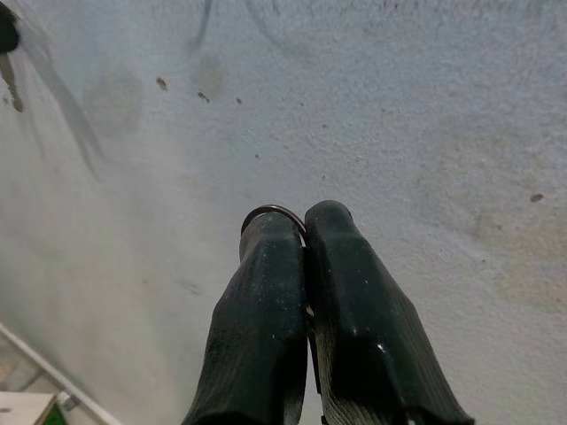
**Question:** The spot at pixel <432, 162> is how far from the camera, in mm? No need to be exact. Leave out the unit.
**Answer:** 159

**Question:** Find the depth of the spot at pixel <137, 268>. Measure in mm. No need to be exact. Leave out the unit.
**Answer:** 393

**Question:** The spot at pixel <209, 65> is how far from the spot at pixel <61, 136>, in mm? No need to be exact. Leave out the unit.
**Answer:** 232

